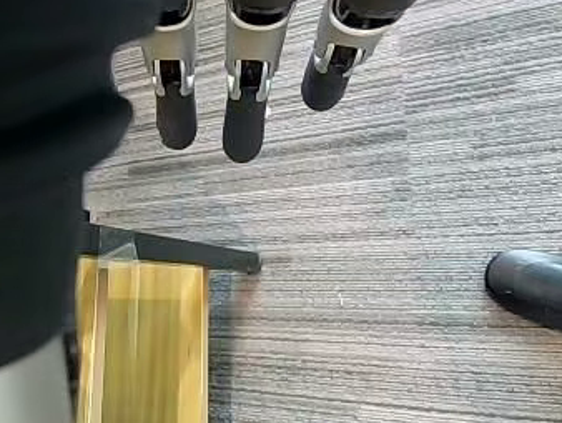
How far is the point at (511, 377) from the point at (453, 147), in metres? 0.230 metres
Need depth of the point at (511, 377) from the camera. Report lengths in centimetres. 53.2 centimetres
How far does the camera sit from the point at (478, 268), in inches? 21.6 inches
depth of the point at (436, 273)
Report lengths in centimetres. 56.2 centimetres
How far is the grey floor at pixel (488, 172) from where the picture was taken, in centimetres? 55.2 centimetres
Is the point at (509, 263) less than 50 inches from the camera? Yes
